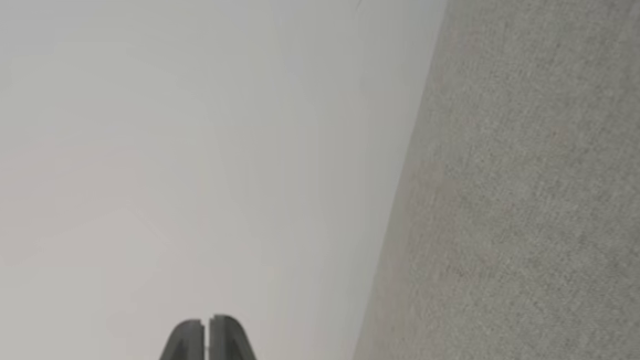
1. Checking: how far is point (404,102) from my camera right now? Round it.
Point (404,102) sits about 0.62m away.
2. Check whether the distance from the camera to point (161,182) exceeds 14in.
yes
